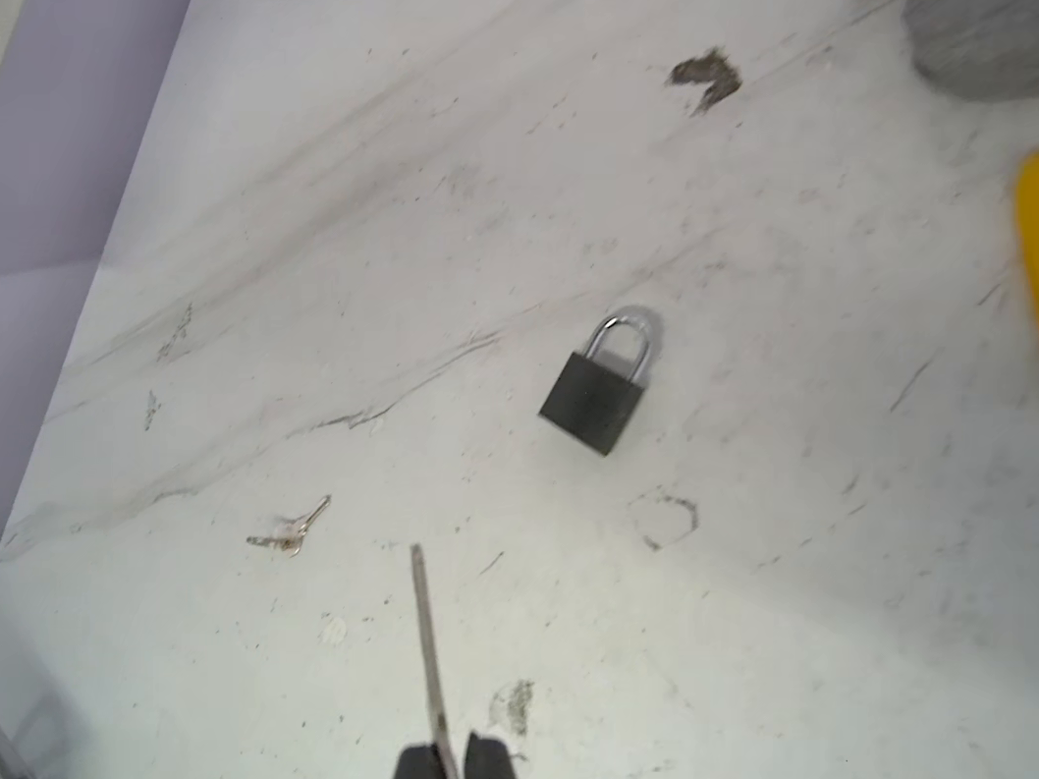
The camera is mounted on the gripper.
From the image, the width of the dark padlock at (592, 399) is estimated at 1.2 inches.
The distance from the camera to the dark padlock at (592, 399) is 9.9 inches.
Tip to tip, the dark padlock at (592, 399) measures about 2.1 inches.
